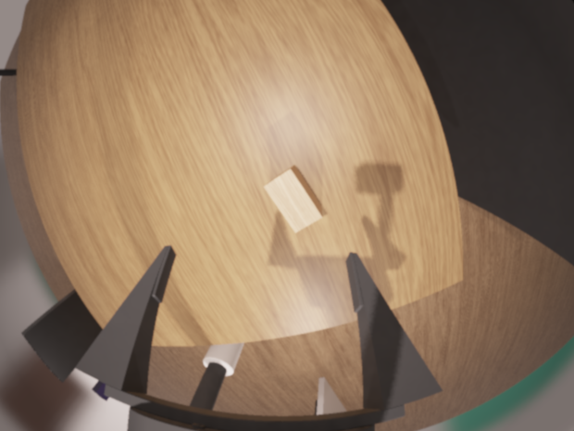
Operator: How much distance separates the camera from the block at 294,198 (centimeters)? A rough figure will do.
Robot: 29 cm
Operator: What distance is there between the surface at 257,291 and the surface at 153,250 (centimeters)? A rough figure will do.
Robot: 24 cm
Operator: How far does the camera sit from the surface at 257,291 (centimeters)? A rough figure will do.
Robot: 41 cm
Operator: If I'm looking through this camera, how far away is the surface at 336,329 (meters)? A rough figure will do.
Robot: 1.36 m
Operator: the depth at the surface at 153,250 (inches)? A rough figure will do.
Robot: 17 in
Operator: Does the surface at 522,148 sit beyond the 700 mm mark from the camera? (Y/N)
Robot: N
